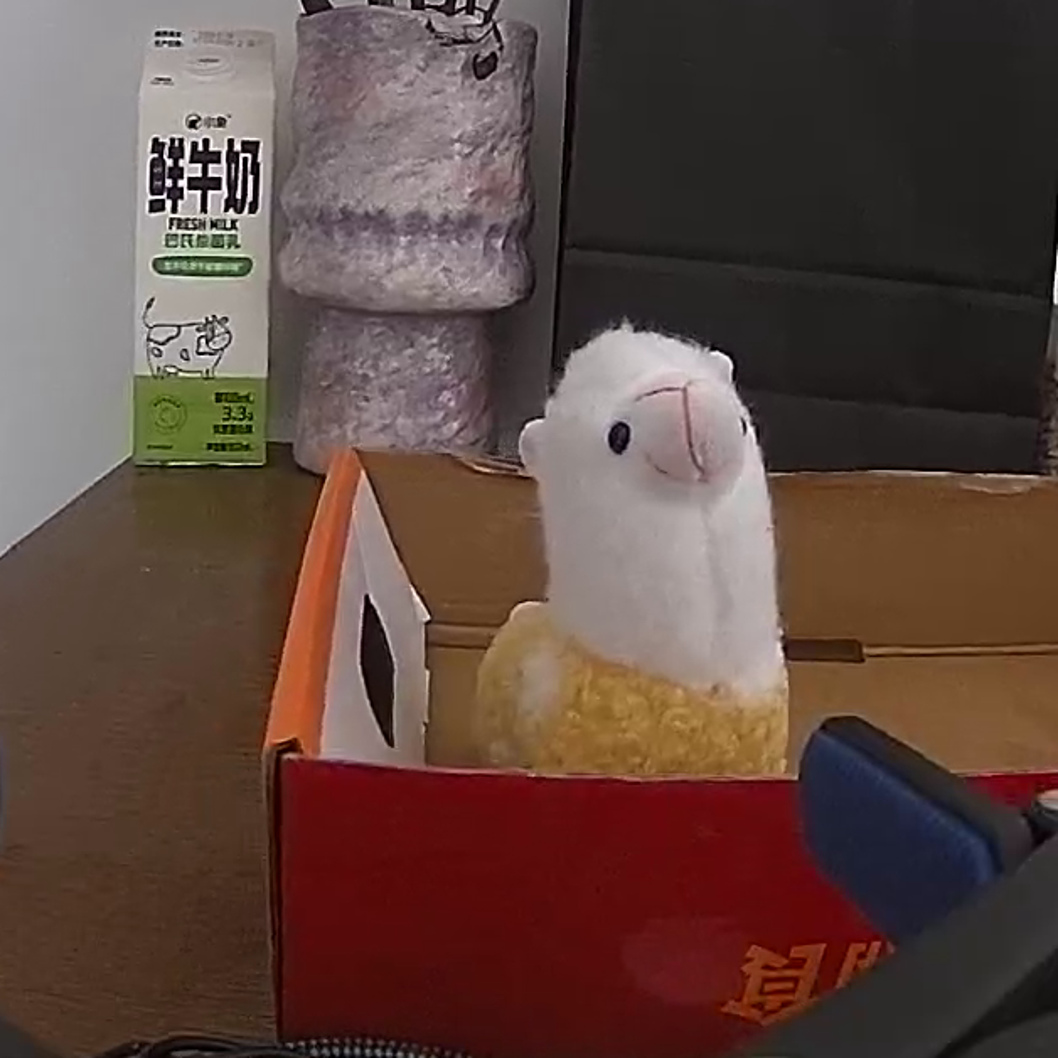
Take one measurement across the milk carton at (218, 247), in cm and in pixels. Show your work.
Actual span: about 7.0 cm
Opposite edges: (137, 246), (270, 249)
Apparent span = sqrt((270 - 137)^2 + (249 - 246)^2) = 133 px
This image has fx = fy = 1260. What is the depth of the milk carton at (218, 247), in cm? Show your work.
Depth = focal length * actual span / apparent span = 1260 * 7.0 / 133 = 66.3 cm
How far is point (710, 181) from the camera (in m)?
0.599
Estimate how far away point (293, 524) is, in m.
0.586
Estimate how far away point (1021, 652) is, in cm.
44.0
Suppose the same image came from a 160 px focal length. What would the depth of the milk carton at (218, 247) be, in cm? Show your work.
Depth = focal length * actual span / apparent span = 160 * 7.0 / 133 = 8.4 cm
